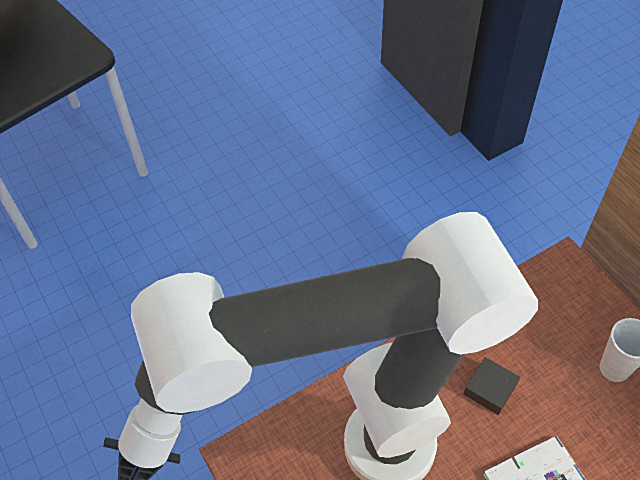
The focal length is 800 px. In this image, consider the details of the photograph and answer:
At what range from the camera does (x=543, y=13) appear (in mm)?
1969

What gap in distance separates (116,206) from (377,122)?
0.83 metres

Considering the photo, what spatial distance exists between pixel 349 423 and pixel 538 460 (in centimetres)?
28.6

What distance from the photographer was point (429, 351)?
911mm

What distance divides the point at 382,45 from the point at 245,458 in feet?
5.50

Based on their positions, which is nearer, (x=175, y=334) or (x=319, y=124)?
(x=175, y=334)

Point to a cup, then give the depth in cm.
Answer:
[615, 358], 120.9 cm

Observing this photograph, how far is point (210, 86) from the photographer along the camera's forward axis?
8.496ft

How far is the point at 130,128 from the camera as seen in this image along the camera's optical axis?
2.21 m

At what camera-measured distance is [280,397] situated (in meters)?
1.98

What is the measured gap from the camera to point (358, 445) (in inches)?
46.73

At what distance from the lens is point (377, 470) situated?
1.17m

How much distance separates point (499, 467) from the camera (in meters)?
1.18

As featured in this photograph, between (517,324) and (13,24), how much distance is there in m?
1.73

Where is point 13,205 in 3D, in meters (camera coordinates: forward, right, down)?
(2.096, -0.805, -0.091)

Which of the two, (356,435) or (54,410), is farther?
(54,410)

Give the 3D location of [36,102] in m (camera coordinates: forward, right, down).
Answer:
(1.933, -0.687, -0.333)
